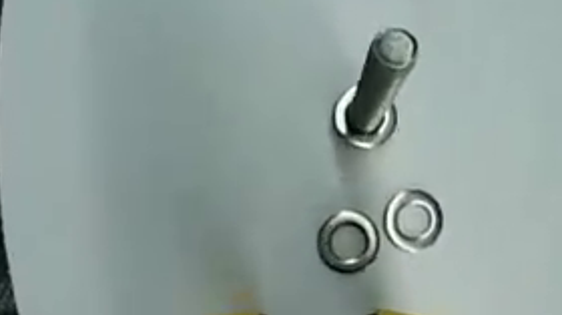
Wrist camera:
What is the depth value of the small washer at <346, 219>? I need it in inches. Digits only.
5.1
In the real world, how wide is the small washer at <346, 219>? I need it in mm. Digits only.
19
